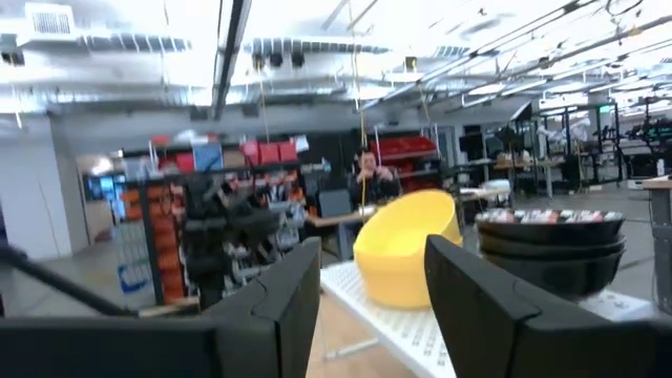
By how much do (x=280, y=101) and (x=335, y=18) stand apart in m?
1.460

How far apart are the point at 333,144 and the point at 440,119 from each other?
5.296 feet

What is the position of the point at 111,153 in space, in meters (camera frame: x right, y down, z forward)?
(-2.922, -0.487, 4.363)

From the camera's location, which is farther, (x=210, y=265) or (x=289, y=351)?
(x=210, y=265)

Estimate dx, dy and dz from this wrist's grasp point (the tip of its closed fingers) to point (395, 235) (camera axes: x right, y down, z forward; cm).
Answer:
(5.9, 3.5, 30.0)

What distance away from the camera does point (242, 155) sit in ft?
7.895

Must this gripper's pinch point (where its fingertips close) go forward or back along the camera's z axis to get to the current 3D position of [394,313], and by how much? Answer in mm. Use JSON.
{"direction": "forward", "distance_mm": 228}

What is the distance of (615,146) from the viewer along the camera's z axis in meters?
4.610

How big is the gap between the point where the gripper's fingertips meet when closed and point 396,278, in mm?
232

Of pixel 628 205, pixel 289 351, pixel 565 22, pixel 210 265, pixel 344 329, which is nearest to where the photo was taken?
pixel 289 351

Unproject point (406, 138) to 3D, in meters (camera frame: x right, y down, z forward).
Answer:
(1.000, -0.772, 4.919)

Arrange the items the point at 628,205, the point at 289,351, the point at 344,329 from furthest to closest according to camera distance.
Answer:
1. the point at 628,205
2. the point at 344,329
3. the point at 289,351

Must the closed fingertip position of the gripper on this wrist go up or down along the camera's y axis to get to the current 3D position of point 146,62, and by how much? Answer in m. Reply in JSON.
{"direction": "up", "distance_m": 1.425}

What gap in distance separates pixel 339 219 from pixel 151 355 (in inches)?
95.95

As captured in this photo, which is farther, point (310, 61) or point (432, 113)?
point (432, 113)

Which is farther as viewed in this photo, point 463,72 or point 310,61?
point 463,72

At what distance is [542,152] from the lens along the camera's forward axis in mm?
4822

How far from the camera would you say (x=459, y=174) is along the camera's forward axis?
491.3cm

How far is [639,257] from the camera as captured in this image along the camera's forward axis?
2.938m

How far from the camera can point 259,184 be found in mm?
2394

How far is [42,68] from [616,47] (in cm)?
670.1

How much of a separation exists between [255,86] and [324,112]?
1023 mm

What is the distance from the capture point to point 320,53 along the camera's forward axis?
4201 mm

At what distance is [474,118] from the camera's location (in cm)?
498.5

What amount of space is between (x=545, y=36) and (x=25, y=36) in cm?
566.3

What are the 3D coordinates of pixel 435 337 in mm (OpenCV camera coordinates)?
(80, 121, 279)

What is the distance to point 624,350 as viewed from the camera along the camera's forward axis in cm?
4.1
